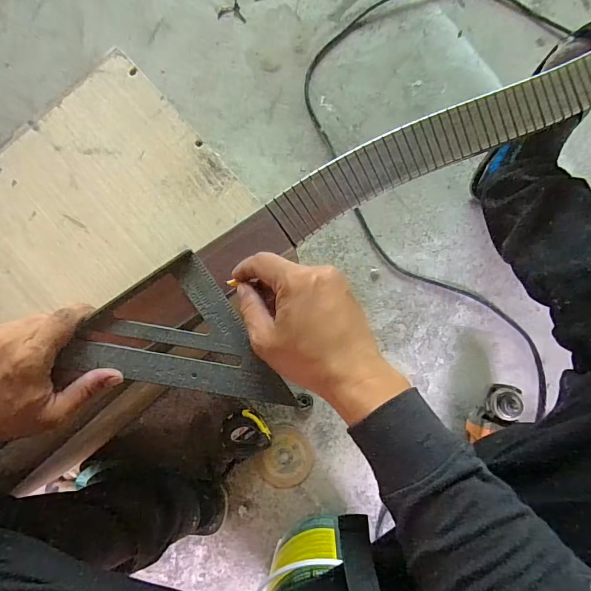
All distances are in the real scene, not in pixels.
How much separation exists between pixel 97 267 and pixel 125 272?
0.03 metres

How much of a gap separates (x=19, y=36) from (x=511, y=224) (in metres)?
0.87

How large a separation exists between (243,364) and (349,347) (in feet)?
0.44

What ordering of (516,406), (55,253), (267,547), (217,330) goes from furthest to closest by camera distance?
(267,547) > (516,406) > (55,253) > (217,330)

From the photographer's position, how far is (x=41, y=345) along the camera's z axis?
33.6 centimetres

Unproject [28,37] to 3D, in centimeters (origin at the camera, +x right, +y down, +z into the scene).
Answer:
(-47.2, -45.5, 71.3)

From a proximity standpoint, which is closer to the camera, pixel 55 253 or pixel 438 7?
pixel 55 253

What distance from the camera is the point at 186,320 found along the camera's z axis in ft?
1.25

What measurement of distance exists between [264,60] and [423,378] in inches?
23.56

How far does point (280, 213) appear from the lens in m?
0.38

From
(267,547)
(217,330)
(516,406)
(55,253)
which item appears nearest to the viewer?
(217,330)

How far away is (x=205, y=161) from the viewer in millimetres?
441

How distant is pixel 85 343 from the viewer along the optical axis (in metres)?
0.38

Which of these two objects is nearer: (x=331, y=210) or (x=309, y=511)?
(x=331, y=210)

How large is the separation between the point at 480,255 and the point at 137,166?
52.4 centimetres

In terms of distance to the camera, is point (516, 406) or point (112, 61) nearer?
point (112, 61)

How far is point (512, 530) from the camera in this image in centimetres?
23.6

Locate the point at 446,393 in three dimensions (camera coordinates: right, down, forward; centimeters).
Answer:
(23.9, 15.6, 64.2)

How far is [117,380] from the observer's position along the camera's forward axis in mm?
369

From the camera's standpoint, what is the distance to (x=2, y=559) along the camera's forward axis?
327mm

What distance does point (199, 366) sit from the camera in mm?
381

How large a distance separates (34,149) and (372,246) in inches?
18.83

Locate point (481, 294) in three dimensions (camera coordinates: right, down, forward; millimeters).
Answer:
(298, -2, 648)
